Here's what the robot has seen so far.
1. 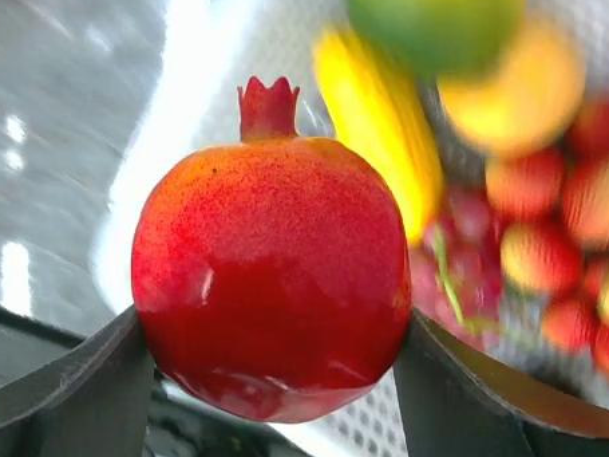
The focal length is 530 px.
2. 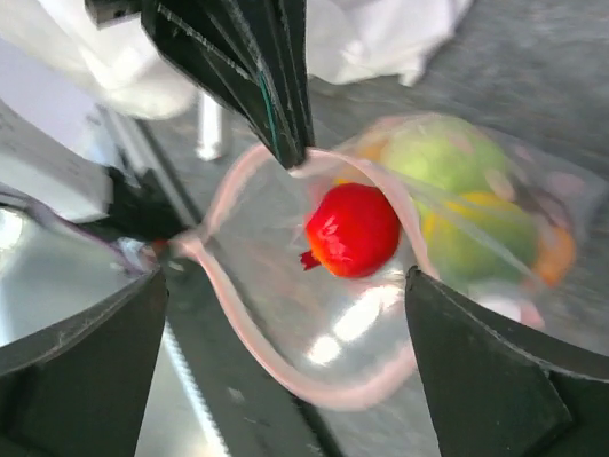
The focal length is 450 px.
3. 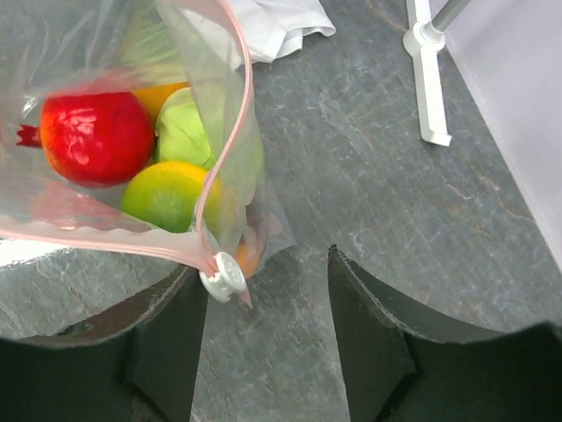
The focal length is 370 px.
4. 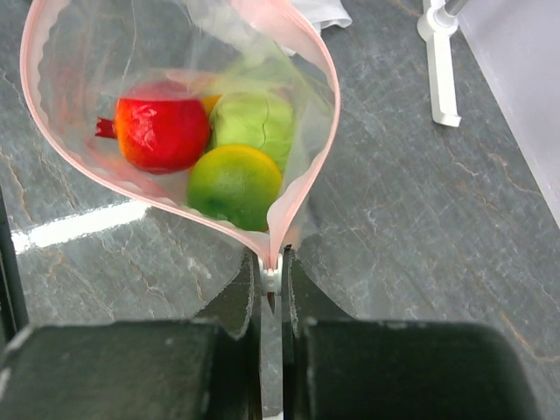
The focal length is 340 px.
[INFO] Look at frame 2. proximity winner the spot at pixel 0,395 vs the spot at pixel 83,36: The spot at pixel 0,395
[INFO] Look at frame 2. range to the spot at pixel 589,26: 41.7 cm
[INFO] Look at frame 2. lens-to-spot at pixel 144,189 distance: 68.8 cm
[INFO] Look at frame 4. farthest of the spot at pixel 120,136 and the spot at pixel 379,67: The spot at pixel 379,67
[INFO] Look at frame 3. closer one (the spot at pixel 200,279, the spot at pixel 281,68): The spot at pixel 200,279
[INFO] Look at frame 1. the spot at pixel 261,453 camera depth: 43.2 cm
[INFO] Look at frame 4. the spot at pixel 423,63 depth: 54.2 cm
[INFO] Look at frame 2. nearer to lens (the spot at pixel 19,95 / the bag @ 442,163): The bag @ 442,163
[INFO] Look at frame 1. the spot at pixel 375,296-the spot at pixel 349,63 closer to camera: The spot at pixel 375,296
